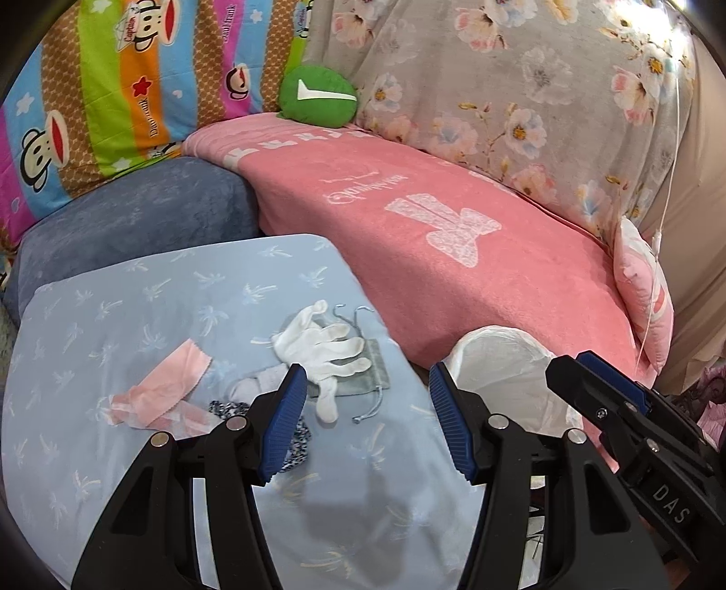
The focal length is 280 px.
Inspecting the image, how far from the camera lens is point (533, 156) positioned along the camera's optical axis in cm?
75.5

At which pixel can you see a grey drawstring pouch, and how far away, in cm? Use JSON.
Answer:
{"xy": [375, 377], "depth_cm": 31.1}

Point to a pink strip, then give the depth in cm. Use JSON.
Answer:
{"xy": [167, 386], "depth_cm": 23.8}

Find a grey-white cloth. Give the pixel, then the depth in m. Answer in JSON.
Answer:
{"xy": [254, 386], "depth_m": 0.237}

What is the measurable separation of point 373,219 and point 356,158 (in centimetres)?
36.6

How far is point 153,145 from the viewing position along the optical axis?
608 mm

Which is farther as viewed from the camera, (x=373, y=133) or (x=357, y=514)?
(x=373, y=133)

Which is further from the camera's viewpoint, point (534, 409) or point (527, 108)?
point (527, 108)

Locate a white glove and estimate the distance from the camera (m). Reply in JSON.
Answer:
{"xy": [324, 346], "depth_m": 0.313}

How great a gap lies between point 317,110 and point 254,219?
608 mm

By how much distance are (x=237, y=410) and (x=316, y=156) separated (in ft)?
2.254

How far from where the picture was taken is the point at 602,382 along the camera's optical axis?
0.085 meters

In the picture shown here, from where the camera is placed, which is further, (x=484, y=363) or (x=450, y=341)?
(x=450, y=341)

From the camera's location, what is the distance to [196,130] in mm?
734

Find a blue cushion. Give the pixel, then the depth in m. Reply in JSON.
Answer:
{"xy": [137, 212], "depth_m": 0.471}

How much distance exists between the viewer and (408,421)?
288mm

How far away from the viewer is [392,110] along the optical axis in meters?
0.956

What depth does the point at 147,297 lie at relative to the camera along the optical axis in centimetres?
31.5

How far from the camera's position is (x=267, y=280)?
1.300 feet

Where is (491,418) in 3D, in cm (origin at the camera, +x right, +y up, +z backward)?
(3.9, -3.9, -7.8)

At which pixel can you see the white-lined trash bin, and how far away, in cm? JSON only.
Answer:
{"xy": [503, 358], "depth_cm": 43.3}

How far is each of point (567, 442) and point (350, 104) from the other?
1304 millimetres

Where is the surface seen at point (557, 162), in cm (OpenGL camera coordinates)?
(64.0, 45.6, -70.8)
